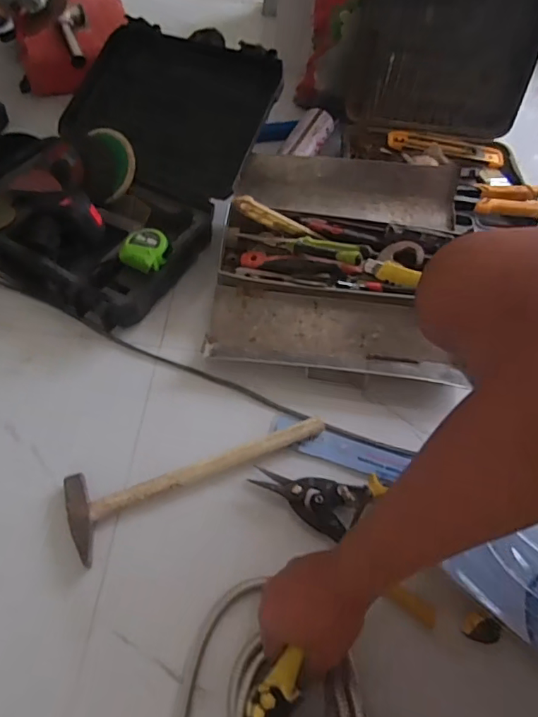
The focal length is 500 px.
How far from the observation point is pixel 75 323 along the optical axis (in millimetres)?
713

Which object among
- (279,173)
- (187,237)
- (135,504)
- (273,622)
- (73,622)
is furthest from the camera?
(279,173)

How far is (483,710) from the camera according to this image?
1.719 ft

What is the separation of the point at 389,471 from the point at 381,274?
0.274 m

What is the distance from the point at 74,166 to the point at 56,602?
0.644 meters

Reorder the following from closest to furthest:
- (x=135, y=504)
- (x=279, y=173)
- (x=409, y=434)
1. (x=135, y=504)
2. (x=409, y=434)
3. (x=279, y=173)

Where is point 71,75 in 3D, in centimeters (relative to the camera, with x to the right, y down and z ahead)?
(-41.2, -59.1, 97.4)

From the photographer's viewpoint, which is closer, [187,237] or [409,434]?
[409,434]

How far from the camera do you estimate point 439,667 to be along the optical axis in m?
0.532

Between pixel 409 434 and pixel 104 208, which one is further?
pixel 104 208

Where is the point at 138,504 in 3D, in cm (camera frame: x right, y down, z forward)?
(-14.9, 16.4, 56.9)

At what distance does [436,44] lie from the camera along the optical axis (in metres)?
0.900

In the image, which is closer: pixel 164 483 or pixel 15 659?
pixel 15 659

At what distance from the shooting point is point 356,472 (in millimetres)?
637

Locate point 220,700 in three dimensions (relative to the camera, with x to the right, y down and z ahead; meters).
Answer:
(-0.049, 0.328, 0.506)

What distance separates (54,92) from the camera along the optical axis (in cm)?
100.1

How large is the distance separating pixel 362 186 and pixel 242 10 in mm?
901

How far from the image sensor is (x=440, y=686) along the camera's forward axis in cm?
52.1

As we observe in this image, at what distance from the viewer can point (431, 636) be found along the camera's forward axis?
548 mm

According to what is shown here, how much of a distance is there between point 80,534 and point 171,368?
240mm

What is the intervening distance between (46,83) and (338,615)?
3.636ft

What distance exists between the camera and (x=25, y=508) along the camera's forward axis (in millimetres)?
555

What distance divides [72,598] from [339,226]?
1.993ft
